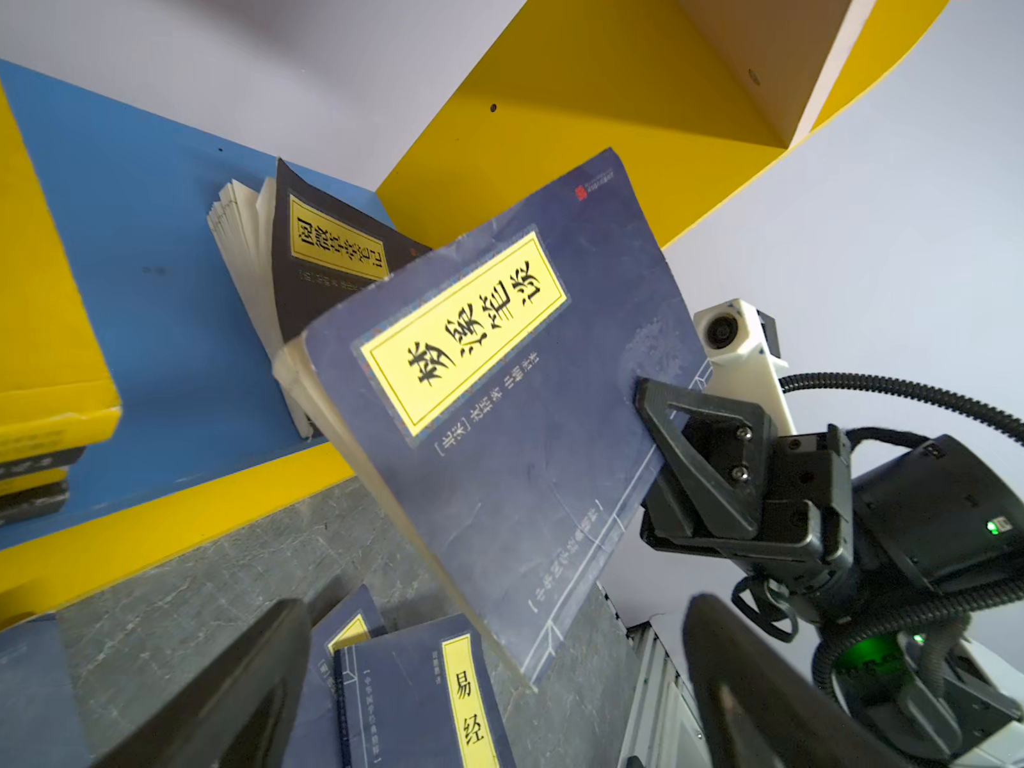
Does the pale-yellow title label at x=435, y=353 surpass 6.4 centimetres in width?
No
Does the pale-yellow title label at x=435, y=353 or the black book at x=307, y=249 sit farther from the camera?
The black book
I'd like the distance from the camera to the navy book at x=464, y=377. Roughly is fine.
13 centimetres
